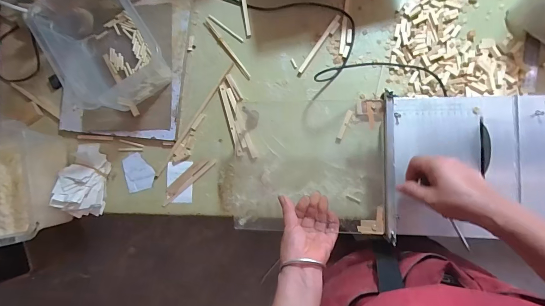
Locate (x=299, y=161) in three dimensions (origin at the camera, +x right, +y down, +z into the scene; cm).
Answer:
(5.7, 1.8, 63.2)

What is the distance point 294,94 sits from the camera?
2.117ft

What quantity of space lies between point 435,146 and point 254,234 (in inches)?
44.33

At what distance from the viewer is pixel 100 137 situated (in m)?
0.702

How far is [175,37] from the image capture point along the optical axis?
2.224ft

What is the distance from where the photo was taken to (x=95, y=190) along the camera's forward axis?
0.673 meters

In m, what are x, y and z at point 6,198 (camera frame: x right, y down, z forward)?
(-0.574, 0.098, 0.655)

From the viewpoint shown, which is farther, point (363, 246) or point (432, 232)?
point (363, 246)

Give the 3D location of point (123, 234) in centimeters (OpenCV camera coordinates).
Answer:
(-74.0, 40.3, 150.6)

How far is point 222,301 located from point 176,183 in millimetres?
1025

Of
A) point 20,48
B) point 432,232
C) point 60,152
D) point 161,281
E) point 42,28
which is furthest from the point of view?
point 161,281

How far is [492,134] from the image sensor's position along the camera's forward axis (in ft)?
1.632

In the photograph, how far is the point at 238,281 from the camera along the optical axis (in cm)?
148.1

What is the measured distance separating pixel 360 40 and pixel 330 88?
11.7cm

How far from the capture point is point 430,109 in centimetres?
51.3

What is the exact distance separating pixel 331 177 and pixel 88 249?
139.5cm

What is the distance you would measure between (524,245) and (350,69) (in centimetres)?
42.0

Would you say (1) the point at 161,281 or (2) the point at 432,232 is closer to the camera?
(2) the point at 432,232

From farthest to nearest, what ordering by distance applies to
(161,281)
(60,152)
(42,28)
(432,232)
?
(161,281) > (60,152) > (42,28) > (432,232)

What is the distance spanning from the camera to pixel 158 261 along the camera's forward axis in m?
1.518

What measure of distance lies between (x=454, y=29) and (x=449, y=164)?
0.341 m

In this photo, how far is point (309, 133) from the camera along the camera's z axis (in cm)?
62.8

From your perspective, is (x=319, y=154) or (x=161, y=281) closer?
(x=319, y=154)
